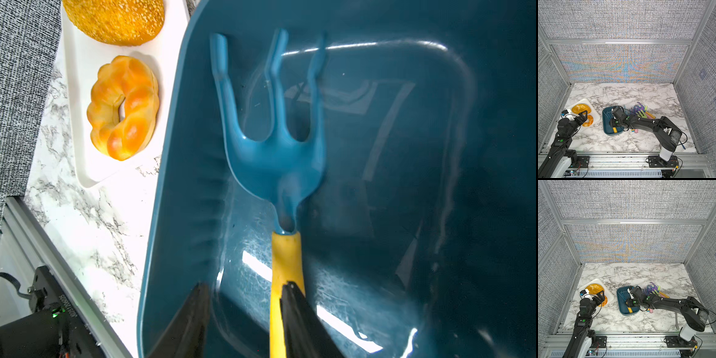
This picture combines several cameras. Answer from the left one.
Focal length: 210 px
how far forward must the claw go to be level with the rake at pixel column 275, row 159
No need to be exact. 0.06m
With depth held fixed, what translation aligns the gripper with the storage box at pixel column 180, row 197? No need to be exact. 0.04m to the left and 0.02m up
Could you tell me how far to the left or right the rake at pixel column 275, row 159 is from the fingers? No need to be exact. 0.02m to the right
If the hand keeps moving straight where it points, how far until the fingertips are level with the storage box at pixel column 180, row 197? No need to be exact. 0.05m
